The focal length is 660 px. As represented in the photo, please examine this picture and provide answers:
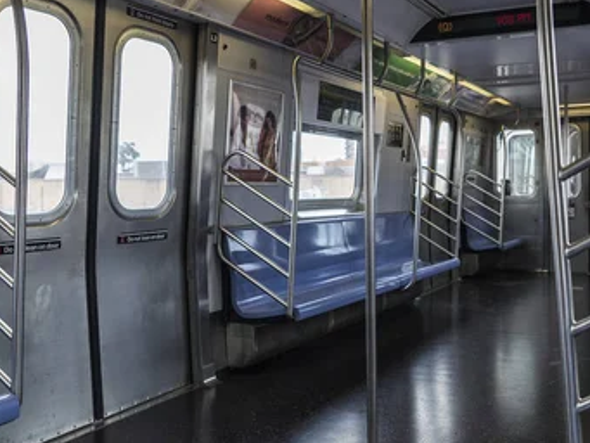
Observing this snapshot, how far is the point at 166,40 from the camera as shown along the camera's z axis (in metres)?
4.15

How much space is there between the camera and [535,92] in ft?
26.8

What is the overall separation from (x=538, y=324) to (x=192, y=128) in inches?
146

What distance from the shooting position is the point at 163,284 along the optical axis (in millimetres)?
4253

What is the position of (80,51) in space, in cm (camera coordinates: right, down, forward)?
(-114, -91, 367)

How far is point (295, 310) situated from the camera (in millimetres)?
4293

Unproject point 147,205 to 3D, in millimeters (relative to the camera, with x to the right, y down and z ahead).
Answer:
(-899, -103, 4202)

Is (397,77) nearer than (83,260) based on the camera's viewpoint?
No

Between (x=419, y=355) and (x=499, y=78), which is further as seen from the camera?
(x=499, y=78)

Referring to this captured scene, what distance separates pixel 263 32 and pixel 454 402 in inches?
105

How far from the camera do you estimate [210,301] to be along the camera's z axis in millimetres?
4472

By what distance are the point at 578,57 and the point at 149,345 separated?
15.1 ft

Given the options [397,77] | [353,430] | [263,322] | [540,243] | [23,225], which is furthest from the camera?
[540,243]

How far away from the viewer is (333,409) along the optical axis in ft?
12.6

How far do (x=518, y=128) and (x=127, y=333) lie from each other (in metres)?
7.94

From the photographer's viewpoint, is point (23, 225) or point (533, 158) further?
point (533, 158)

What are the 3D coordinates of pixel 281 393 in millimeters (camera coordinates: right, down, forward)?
(-80, 1072, 4166)

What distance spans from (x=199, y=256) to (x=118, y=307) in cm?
65

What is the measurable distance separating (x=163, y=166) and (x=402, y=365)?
217cm

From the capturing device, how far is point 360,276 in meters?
5.84

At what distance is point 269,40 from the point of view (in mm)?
4559

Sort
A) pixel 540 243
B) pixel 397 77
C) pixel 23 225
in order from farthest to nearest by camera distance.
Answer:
pixel 540 243, pixel 397 77, pixel 23 225

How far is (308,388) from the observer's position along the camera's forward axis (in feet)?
14.0
